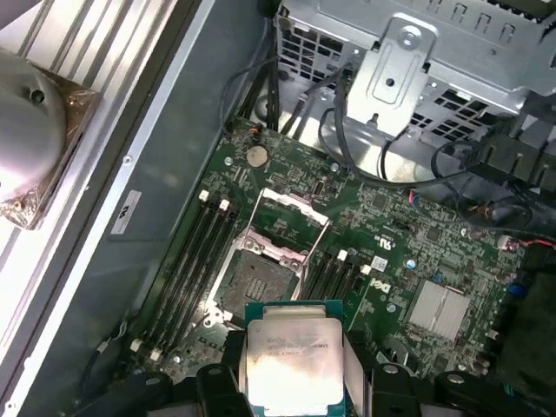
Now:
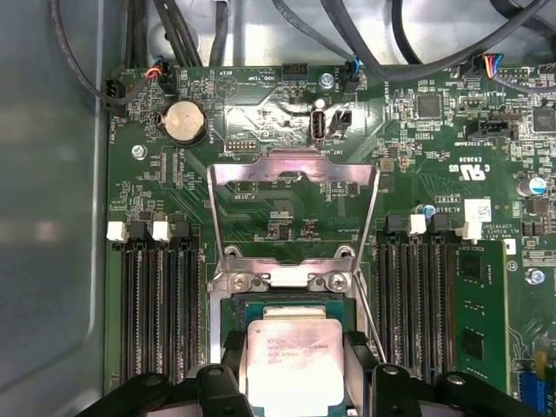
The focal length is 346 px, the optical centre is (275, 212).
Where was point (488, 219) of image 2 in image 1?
[382, 270]
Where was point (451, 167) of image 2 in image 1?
[376, 236]
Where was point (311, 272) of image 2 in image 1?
[284, 255]
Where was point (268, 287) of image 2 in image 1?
[260, 253]
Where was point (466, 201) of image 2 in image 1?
[375, 256]
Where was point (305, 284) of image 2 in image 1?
[278, 259]
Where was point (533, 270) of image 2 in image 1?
[392, 304]
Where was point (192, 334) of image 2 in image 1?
[215, 259]
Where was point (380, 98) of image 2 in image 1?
[357, 187]
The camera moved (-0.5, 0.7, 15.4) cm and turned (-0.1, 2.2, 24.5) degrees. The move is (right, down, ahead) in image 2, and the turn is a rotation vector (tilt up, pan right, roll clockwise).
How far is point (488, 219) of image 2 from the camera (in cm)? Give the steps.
Match in image 1: (382, 270)
Lens distortion: small
Without the rotation = (382, 270) rotated by (0.1, -2.2, -24.5) degrees = (382, 222)
Disparity in x = 382 - 488 = -106 px
Pixels from centre = 382 - 275 = 107 px
Depth = (focal length · move right - pixels from centre · move ahead) / disparity = (346 · (-0.5) - 107 · 15.4) / (-106) = (-173 - 1647.8) / (-106) = -1820.8 / (-106) = 17.2 cm
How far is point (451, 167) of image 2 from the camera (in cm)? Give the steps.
Match in image 1: (376, 236)
Lens distortion: small
Without the rotation = (376, 236) rotated by (0.1, -2.2, -24.5) degrees = (363, 194)
Disparity in x = 363 - 451 = -88 px
Pixels from centre = 363 - 275 = 88 px
Depth = (focal length · move right - pixels from centre · move ahead) / disparity = (346 · (-0.5) - 88 · 15.4) / (-88) = (-173 - 1355.2) / (-88) = -1528.2 / (-88) = 17.4 cm
